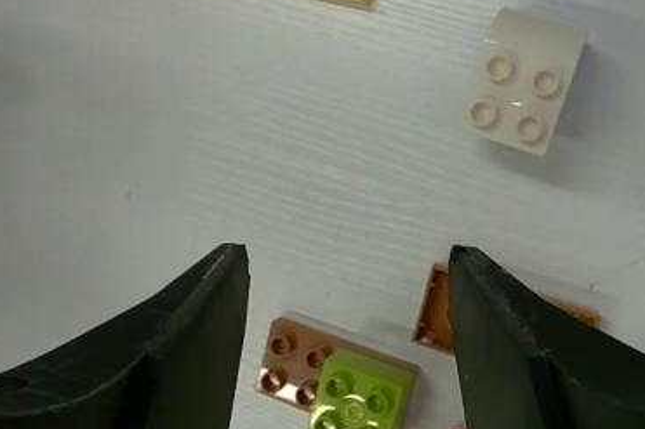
**Which direction, right or left, would a robot push the white four-stud brick at (x=529, y=80) to get it to the brown brick at (x=287, y=362)?
a) right
b) left**
b) left

**which way does the white four-stud brick at (x=529, y=80) move in the image to get to the brown brick at (x=287, y=362), up or down?
a) up
b) down**
b) down

